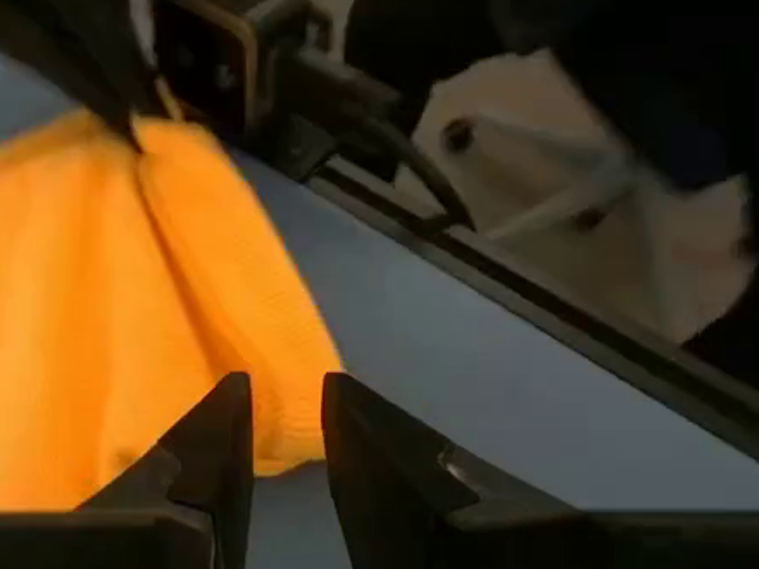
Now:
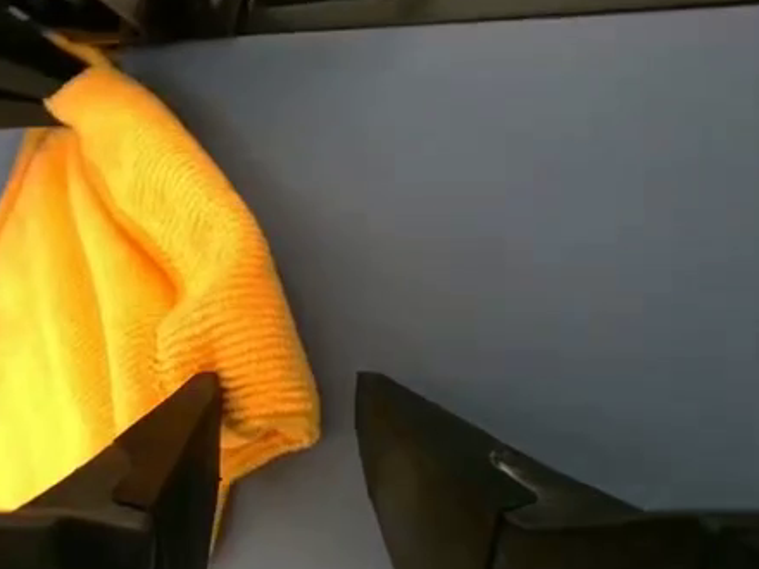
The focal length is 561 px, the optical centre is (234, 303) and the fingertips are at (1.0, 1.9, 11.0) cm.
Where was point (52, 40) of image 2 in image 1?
[157, 85]
